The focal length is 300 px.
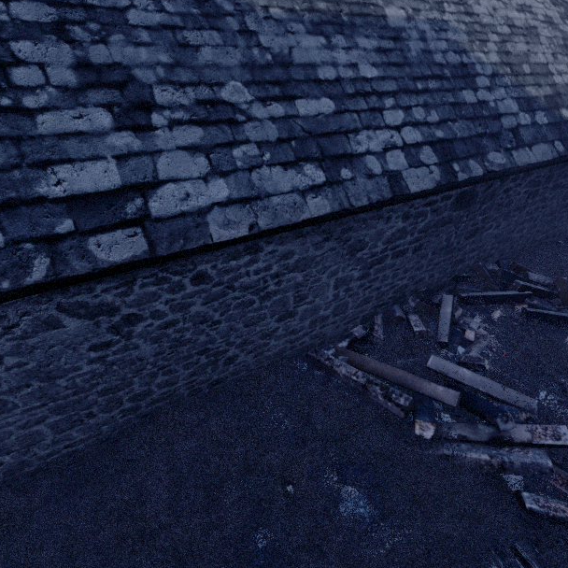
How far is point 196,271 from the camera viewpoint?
317cm

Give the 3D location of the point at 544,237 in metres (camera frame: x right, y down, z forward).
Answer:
(6.76, -1.20, 7.89)

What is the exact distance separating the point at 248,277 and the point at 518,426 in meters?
3.95

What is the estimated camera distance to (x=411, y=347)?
16.1ft

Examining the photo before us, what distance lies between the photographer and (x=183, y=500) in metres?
3.33

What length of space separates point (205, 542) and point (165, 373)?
6.08 ft

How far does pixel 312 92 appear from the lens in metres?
3.67

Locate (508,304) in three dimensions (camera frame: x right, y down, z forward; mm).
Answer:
(4576, 413, 6166)

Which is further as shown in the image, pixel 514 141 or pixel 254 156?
pixel 514 141

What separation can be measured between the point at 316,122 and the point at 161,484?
4.52m

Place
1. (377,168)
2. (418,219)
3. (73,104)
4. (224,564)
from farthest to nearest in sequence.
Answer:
(418,219) > (377,168) > (224,564) > (73,104)

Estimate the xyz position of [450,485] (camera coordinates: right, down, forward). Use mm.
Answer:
(1826, 2209, 3292)

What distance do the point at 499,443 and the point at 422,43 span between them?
229 inches

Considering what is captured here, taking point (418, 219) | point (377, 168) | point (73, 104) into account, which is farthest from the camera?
point (418, 219)

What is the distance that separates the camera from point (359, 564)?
301 centimetres

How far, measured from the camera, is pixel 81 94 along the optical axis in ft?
8.81

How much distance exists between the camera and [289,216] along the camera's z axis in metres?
3.18

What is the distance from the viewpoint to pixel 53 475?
11.8 ft

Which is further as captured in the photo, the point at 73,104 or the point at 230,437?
the point at 230,437

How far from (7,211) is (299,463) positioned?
388 centimetres

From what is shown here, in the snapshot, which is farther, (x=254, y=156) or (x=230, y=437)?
(x=230, y=437)

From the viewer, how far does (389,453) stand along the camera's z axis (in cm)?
371

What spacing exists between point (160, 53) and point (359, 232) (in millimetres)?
3021
